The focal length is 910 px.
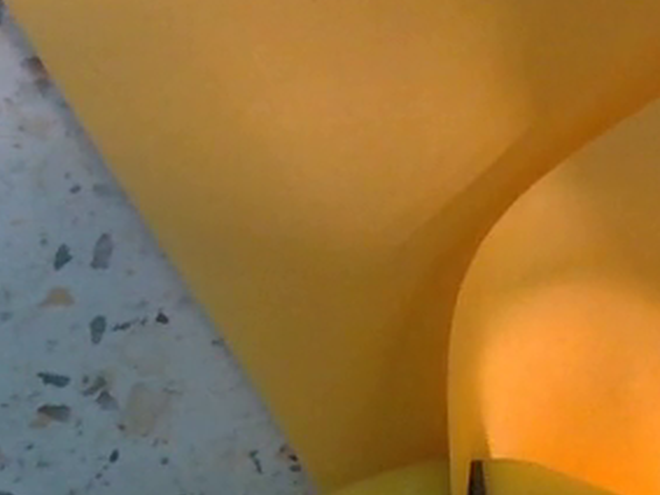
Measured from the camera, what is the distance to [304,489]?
0.092 m

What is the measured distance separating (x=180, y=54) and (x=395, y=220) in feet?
0.079

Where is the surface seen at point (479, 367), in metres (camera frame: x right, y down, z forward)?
(0.015, 0.012, 0.089)

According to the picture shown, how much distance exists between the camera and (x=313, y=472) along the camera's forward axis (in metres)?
0.091

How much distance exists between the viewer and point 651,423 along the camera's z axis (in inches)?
3.63

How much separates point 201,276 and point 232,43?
21 millimetres

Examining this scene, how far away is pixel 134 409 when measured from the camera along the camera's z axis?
87mm

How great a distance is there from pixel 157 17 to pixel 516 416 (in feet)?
0.166

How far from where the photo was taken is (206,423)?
8.9 centimetres

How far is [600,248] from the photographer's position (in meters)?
0.087

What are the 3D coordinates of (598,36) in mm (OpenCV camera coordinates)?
(26, -20, 83)

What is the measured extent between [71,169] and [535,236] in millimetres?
42

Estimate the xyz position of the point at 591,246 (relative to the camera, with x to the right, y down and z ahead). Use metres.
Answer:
(0.026, 0.000, 0.087)

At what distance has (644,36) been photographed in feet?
0.275

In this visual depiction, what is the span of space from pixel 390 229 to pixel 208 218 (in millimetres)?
16

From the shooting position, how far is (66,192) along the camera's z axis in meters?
0.081

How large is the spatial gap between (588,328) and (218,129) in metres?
0.041

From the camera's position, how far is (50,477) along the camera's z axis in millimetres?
88
